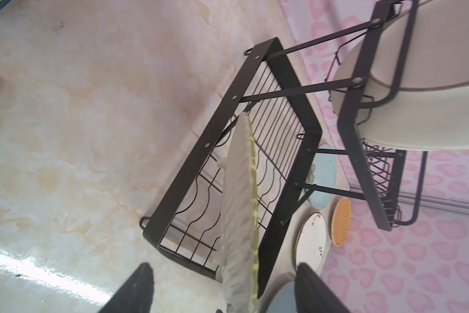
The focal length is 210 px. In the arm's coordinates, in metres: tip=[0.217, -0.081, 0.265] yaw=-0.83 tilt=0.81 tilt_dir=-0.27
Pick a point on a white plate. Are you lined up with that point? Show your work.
White plate: pixel (463, 104)
Going straight down, the gripper lands at: (89, 184)
Error right in the image ≈ 0.193 m
Error up in the image ≈ 0.081 m
Image right, in the arm's axes = (cos(yaw), sin(yaw)) = (cos(-0.83), sin(-0.83)) = (0.675, -0.738)
Image up, in the arm's axes = (-sin(yaw), cos(yaw)) = (0.738, 0.675)
Move = error right × image right + error up × image up = 0.193 × (0.675, -0.738) + 0.081 × (0.738, 0.675) = (0.190, -0.088) m
Goal = tip + move = (0.217, -0.081) + (0.190, -0.088) = (0.407, -0.169) m
Distance to move = √(0.190² + (-0.088)²) = 0.209 m
Lined up (within 0.02 m)? 0.209 ≥ 0.02, so no
